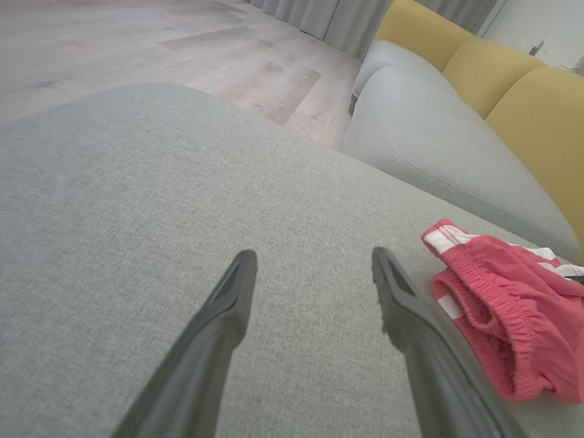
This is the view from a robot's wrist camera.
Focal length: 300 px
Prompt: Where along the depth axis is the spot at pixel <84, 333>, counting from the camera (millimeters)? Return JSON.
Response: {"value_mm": 147}

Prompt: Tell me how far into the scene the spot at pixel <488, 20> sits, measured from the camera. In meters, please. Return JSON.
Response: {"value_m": 2.833}

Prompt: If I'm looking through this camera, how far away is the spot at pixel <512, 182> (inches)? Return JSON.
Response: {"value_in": 26.4}

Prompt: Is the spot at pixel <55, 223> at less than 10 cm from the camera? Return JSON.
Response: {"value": false}

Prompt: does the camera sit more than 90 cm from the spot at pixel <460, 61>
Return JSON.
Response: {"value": true}

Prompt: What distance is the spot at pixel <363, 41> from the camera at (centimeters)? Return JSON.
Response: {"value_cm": 331.5}

